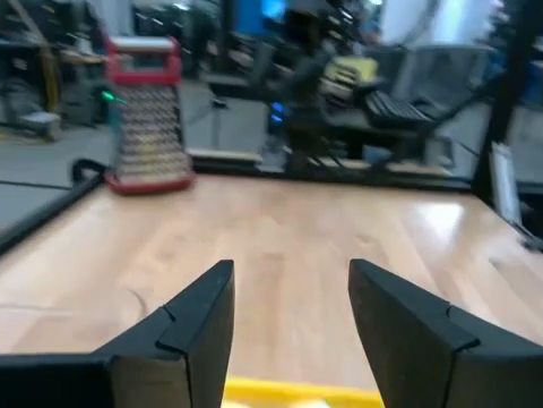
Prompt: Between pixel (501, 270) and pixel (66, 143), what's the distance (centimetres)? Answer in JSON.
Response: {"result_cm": 419.5}

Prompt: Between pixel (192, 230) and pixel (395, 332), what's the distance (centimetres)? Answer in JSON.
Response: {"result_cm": 47.8}

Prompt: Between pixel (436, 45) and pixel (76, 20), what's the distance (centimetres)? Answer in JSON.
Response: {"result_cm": 404.9}

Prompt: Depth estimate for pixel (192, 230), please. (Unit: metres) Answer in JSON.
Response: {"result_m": 0.534}

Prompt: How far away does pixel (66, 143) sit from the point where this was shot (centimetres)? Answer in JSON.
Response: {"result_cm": 379.0}

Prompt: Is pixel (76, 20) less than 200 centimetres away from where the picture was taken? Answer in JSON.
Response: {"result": false}

